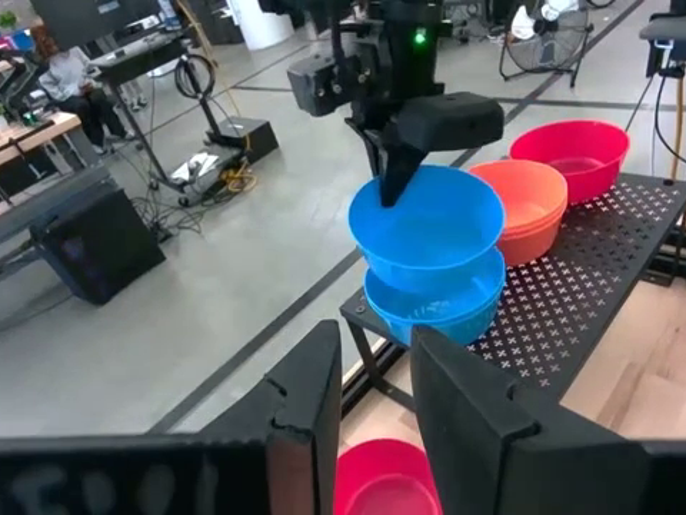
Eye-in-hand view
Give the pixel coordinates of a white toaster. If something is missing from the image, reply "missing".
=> missing
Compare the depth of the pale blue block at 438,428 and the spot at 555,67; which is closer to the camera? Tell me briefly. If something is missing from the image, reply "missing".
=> missing
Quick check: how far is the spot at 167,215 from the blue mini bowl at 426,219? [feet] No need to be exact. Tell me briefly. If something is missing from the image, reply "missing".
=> Around 10 ft, point to point.
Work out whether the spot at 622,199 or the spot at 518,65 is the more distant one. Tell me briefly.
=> The spot at 518,65 lies farther out.
